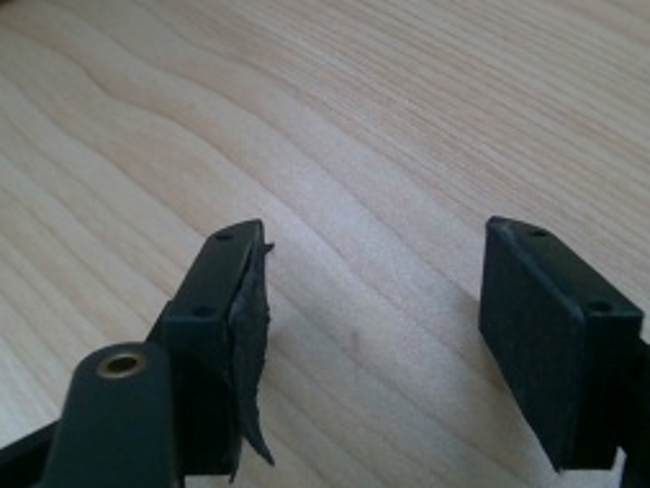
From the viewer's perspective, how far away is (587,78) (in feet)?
0.46

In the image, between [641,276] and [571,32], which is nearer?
[641,276]

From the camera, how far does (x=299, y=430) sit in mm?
102

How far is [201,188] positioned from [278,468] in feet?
0.21

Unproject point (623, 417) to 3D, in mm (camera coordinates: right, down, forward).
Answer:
(36, 21, 67)

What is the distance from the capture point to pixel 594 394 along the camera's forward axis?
67mm

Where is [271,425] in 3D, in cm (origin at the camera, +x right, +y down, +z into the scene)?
(-1.0, 3.3, 10.3)

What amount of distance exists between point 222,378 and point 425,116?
0.299 feet

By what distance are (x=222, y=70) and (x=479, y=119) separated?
68 mm

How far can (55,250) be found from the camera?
0.404 ft

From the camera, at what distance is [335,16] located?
157mm

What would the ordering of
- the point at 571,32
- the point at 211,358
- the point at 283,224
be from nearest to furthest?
the point at 211,358 < the point at 283,224 < the point at 571,32

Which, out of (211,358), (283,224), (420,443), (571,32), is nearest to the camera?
(211,358)

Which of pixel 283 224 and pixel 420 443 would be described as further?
pixel 283 224

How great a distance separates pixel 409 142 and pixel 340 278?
0.129 ft

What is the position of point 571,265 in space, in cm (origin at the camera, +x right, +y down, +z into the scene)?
(3.3, 0.3, 7.4)

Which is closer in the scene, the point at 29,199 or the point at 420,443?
the point at 420,443

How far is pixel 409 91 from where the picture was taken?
5.56 inches

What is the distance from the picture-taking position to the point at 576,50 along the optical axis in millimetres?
145

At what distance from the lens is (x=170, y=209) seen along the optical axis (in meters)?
0.13

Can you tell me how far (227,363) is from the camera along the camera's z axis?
2.67 inches

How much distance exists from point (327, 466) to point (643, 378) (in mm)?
56

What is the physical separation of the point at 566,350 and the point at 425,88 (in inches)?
3.59
